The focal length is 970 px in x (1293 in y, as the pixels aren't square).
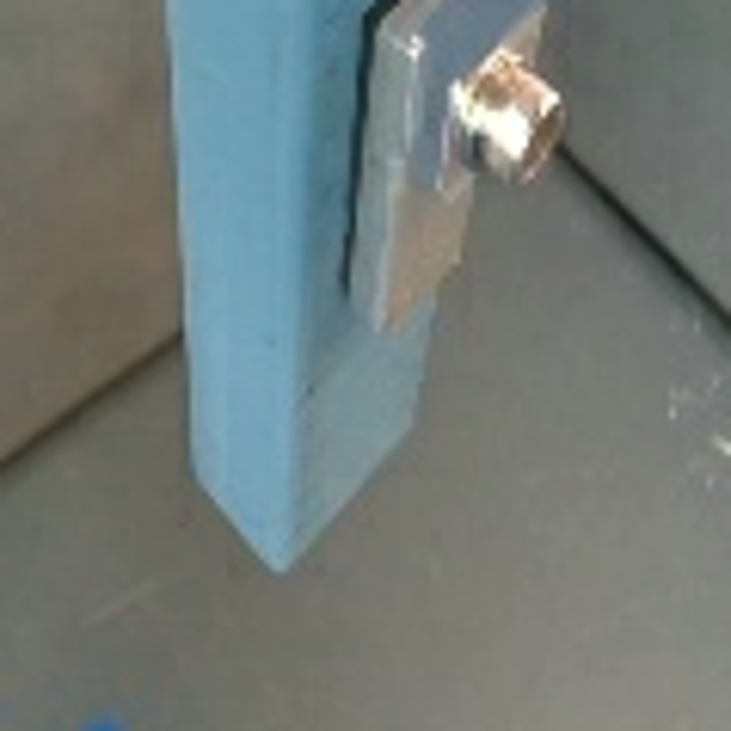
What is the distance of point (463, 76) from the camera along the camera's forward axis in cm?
12.1

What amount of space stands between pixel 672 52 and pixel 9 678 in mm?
362

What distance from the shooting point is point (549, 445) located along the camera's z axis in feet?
1.397

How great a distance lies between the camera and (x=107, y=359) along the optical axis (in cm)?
40.8

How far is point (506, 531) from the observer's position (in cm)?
40.3

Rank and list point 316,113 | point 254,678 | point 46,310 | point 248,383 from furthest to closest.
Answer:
point 46,310 > point 254,678 > point 248,383 > point 316,113

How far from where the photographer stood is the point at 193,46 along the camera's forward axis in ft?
0.435

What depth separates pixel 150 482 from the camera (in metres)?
0.396

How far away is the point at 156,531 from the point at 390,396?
226mm

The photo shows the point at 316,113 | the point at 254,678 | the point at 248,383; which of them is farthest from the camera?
the point at 254,678

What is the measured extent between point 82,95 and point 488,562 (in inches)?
8.68

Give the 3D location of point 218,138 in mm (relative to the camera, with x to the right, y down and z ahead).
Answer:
(-21, -25, 138)

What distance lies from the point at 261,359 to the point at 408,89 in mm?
49

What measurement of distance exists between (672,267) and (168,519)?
0.855 ft

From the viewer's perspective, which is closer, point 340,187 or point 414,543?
point 340,187

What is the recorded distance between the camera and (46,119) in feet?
1.262

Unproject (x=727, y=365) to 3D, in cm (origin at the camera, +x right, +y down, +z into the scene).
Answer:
(16.4, 0.0, 45.8)

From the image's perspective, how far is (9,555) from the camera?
37.3 cm

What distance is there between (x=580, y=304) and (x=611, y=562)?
10.4cm

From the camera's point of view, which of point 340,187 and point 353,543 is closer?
point 340,187

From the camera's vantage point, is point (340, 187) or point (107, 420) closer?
point (340, 187)

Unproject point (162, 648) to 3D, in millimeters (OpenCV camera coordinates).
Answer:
(-78, 81, 362)

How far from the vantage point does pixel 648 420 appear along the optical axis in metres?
0.438
